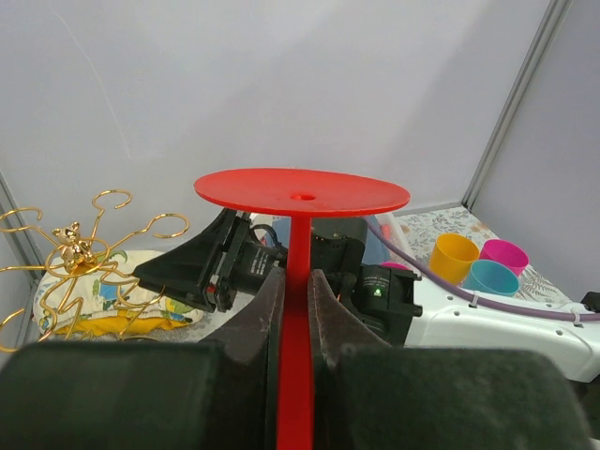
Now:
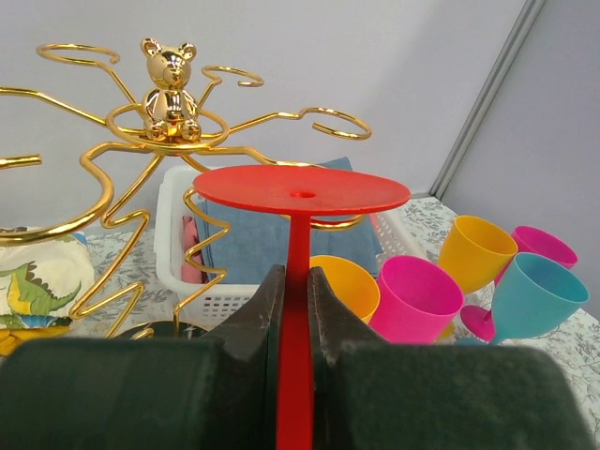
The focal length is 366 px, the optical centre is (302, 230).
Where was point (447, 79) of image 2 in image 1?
[462, 115]
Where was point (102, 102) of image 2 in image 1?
[216, 169]
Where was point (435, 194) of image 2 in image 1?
[466, 203]
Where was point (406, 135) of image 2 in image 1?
[430, 160]
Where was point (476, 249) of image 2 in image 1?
[446, 258]
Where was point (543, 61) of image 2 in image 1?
[546, 95]
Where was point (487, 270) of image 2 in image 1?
[456, 271]
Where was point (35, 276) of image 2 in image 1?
hidden
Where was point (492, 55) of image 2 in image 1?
[503, 91]
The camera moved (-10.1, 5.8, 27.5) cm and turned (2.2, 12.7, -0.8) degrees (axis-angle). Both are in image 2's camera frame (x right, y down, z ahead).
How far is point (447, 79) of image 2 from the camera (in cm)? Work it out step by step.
Match in image 1: (462, 115)
Lens distortion: small
With the camera's turn undone = (462, 115) rotated by (-2.2, -12.7, 0.8) degrees = (373, 139)
Disparity in x = 373 - 447 = -74 px
Pixels from centre = 373 - 302 = 71 px
Depth = (focal length · move right - pixels from centre · move ahead) / disparity = (366 · (-10.1) - 71 · 27.5) / (-74) = (-3696.6 - 1952.5) / (-74) = -5649.1 / (-74) = 76.3 cm
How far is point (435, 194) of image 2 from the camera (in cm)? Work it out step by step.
Match in image 1: (466, 203)
Lens distortion: small
With the camera's turn undone = (466, 203) rotated by (-2.2, -12.7, 0.8) degrees = (376, 220)
Disparity in x = 376 - 435 = -59 px
Pixels from centre = 376 - 302 = 74 px
Depth = (focal length · move right - pixels from centre · move ahead) / disparity = (366 · (-10.1) - 74 · 27.5) / (-59) = (-3696.6 - 2035) / (-59) = -5731.6 / (-59) = 97.1 cm
